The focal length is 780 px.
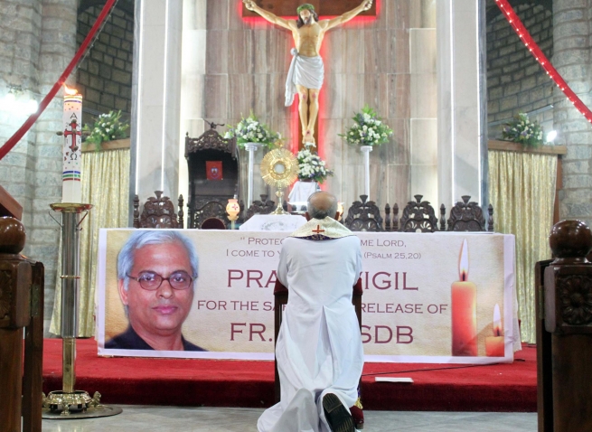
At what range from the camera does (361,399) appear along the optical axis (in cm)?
458

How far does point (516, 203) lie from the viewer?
33.4ft

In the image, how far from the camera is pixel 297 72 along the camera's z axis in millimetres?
9852

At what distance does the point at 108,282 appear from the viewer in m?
5.71

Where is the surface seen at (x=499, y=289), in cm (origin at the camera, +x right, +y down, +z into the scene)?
(146, 53, 562)

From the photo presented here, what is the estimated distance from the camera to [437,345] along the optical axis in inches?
220

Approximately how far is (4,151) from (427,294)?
3701mm

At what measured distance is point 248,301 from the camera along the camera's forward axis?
5691 mm

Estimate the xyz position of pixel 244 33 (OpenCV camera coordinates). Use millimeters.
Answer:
(-697, -2462, 10562)

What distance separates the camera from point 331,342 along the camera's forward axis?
3850 mm

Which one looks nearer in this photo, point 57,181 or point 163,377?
point 163,377

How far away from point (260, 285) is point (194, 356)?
697 millimetres

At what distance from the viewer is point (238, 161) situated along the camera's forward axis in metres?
9.55

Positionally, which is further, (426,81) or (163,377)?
(426,81)

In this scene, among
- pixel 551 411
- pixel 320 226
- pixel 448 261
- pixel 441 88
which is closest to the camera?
pixel 551 411

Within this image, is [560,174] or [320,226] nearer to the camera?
[320,226]

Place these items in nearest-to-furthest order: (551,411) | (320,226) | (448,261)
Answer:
(551,411), (320,226), (448,261)

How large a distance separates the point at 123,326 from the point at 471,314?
252cm

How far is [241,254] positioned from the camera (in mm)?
5719

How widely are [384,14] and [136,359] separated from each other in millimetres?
6554

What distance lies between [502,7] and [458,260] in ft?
11.1

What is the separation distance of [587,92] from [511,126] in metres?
1.06

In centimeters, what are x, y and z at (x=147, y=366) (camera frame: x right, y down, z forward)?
(-101, 102, 531)
